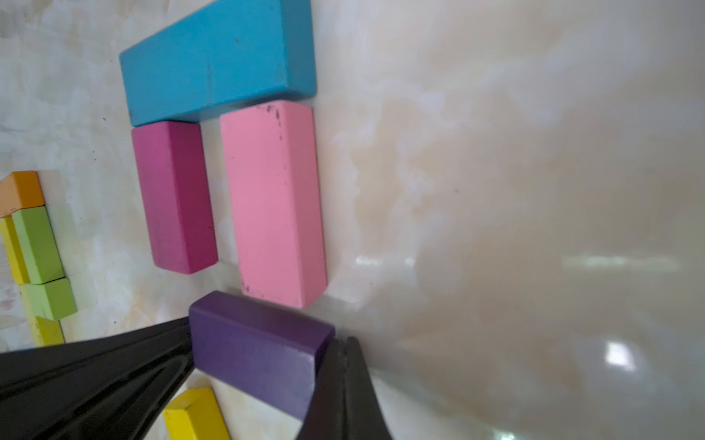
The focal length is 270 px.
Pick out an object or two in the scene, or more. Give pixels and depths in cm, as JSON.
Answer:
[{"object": "pink block", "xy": [274, 199], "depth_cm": 8.0}]

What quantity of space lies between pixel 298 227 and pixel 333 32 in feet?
0.18

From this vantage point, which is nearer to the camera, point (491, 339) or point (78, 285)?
point (491, 339)

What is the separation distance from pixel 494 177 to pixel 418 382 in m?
0.07

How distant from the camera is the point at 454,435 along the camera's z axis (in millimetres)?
88

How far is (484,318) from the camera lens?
0.08 metres

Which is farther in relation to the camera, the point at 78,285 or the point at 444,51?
the point at 78,285

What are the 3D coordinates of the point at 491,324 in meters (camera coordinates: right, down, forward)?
(0.038, 0.027, 0.076)

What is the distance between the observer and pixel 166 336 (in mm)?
107

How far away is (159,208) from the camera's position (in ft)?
0.37

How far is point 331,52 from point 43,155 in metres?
0.27

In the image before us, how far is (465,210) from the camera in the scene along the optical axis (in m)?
0.07

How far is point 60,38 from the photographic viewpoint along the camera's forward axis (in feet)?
0.52

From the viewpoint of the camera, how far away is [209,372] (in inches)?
4.29

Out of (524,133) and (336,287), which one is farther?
(336,287)

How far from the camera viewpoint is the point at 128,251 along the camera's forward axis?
0.544 ft

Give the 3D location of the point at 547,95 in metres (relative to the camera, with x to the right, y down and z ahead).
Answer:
(0.044, -0.027, 0.060)

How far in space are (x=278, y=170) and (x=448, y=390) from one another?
3.20 inches
